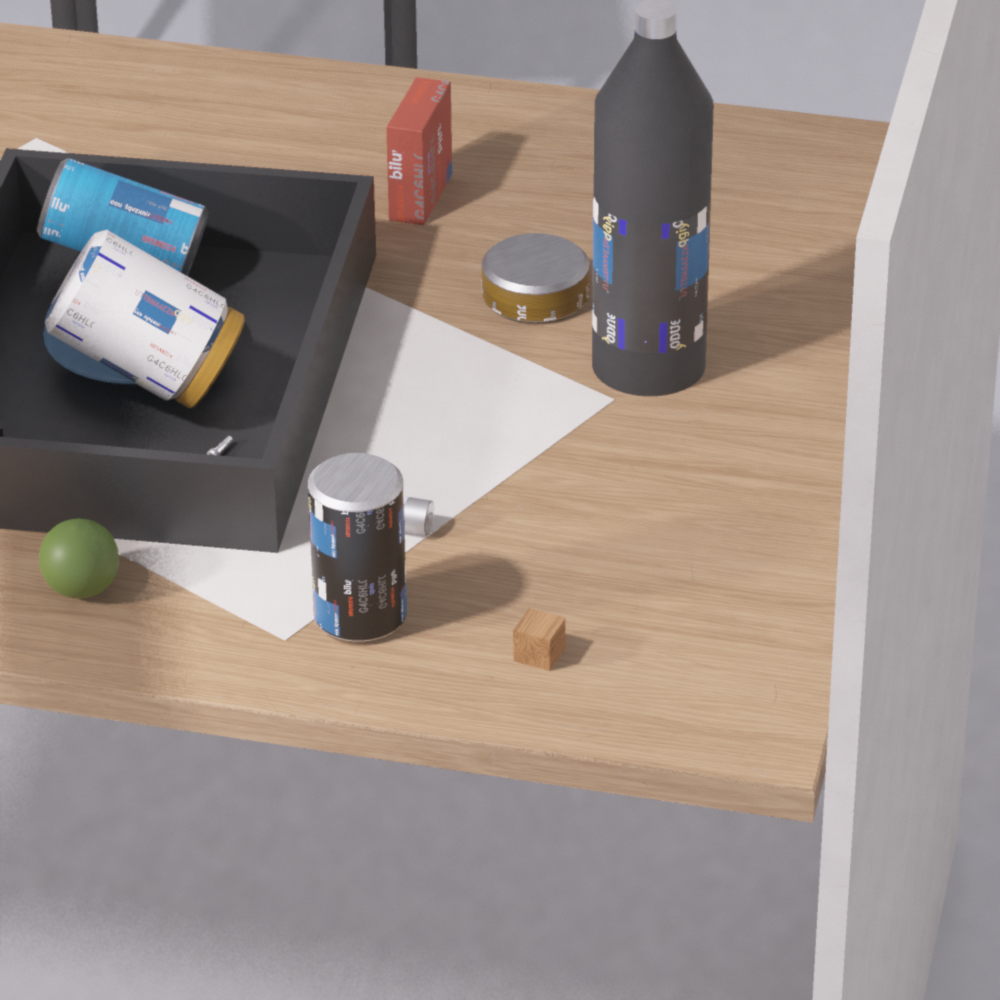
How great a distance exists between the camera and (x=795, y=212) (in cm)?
316.1

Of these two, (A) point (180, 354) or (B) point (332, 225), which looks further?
(B) point (332, 225)

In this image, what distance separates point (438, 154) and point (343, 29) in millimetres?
1893

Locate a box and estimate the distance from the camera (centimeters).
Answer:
(419, 150), 310.6 centimeters

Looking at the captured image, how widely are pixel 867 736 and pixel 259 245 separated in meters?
0.77

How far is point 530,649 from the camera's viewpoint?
8.792 ft

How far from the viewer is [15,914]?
3.66 meters

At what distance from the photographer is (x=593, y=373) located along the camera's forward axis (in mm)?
2977

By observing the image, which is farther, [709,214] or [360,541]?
[709,214]

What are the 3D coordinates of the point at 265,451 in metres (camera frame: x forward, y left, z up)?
(2.766, 0.168, 0.035)

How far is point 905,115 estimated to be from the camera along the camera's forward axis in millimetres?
2420

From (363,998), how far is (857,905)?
0.96 m

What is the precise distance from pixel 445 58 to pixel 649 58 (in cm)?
216.9

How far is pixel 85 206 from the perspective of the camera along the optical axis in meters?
3.01

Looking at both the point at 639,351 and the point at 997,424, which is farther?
the point at 997,424

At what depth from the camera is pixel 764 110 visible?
3292 mm

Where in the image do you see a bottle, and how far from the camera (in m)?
(651, 214), 2.854 m

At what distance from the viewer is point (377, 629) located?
2701 millimetres

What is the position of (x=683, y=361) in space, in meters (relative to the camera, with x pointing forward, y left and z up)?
(2.941, -0.140, 0.105)
